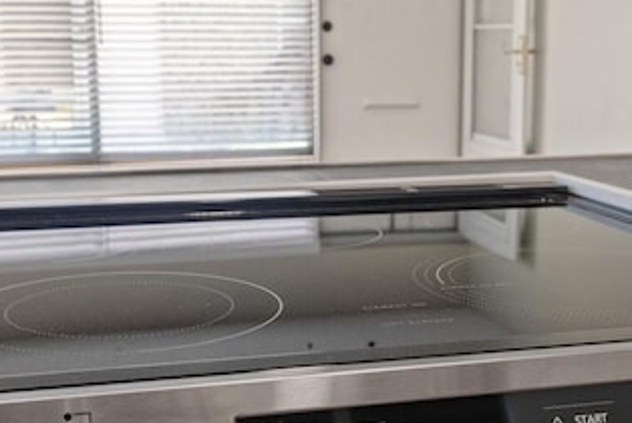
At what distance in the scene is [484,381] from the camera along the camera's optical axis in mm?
639

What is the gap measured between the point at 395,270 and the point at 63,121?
422 cm

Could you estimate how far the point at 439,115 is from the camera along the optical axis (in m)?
5.24

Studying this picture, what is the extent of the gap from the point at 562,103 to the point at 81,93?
2.16m

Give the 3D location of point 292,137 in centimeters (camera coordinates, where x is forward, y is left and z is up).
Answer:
(516, 11, 35)

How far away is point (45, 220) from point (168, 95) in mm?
3925

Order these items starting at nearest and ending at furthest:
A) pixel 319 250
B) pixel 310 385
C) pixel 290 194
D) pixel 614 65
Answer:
pixel 310 385, pixel 319 250, pixel 290 194, pixel 614 65

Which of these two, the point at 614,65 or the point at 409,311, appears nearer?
the point at 409,311

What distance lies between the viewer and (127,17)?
16.1 ft

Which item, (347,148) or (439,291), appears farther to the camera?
(347,148)

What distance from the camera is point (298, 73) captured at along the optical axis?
5.10 meters

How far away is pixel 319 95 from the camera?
5.10m

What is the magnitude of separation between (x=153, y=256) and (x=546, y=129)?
362 centimetres

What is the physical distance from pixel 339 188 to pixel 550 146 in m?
3.28

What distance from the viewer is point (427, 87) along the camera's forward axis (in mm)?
5216

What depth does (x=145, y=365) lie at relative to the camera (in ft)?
2.06

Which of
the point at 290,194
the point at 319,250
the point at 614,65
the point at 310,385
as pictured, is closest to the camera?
the point at 310,385

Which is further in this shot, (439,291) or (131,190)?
(131,190)

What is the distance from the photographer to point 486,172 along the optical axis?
4.41 ft

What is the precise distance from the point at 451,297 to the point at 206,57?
431cm

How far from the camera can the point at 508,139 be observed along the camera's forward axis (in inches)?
183

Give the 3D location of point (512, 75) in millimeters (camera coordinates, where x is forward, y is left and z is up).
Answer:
(4579, -843, 583)

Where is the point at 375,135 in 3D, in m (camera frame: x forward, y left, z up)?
(5.20, -0.29, 0.37)
